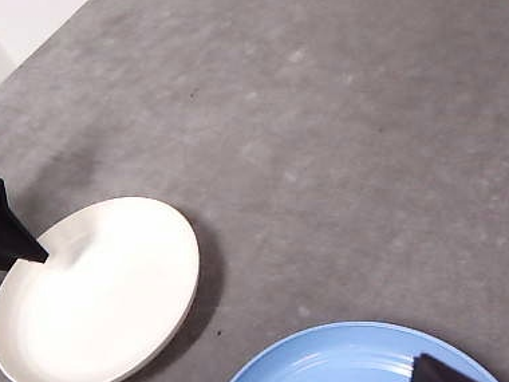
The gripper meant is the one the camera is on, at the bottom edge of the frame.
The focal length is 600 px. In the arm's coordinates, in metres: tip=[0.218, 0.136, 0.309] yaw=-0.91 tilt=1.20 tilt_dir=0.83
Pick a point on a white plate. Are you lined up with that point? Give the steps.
White plate: pixel (81, 318)
Going straight down, the gripper lands: below the image
Gap right in the image ≈ -0.211 m
Gap up in the image ≈ 0.258 m
Image right, in the arm's axes = (cos(yaw), sin(yaw)) = (cos(-0.91), sin(-0.91)) = (0.614, -0.790)
Image up, in the arm's axes = (-sin(yaw), cos(yaw)) = (0.790, 0.614)
Move = gap right × image right + gap up × image up = -0.211 × (0.614, -0.790) + 0.258 × (0.790, 0.614) = (0.074, 0.325) m
New position = tip + move = (0.218, 0.136) + (0.074, 0.325) = (0.292, 0.461) m
Length of the move = √(0.074² + 0.325²) = 0.333 m
Lined up (within 0.02 m)? 0.333 ≥ 0.02, so no
